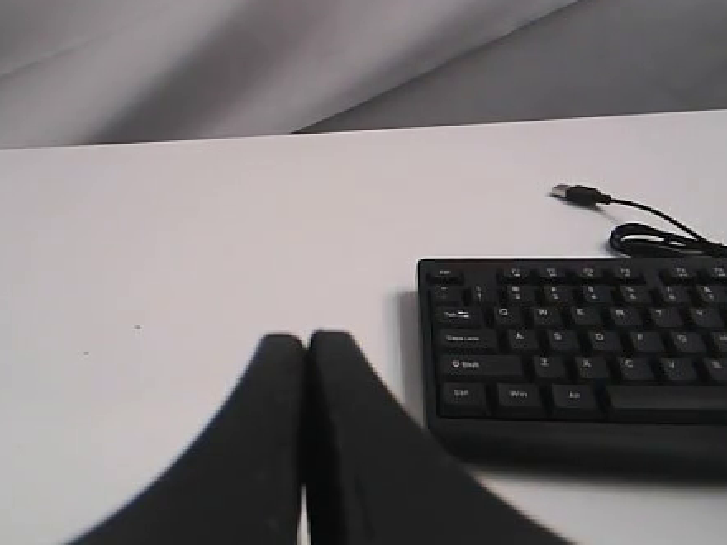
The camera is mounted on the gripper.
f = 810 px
How far back from the lens is the surface at (x=166, y=393), in centimetres? 41.2cm.
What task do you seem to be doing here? Possibly handling a keyboard or its cable
Need to know the nearer one: the USB plug at (x=577, y=194) or the surface at (x=567, y=48). The USB plug at (x=577, y=194).
The surface at (x=385, y=433) or the keyboard at (x=633, y=342), which one's closer? The surface at (x=385, y=433).
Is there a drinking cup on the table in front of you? No, there isn't one.
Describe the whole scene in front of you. A black computer keyboard lies on a white tabletop, running off the right edge of the view, with a black USB cable behind it. My dark gripper reaches in from the bottom, and the rest of the table is mostly bare. Behind the table is a pale grey, fabric-like backdrop.
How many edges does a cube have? Twelve edges
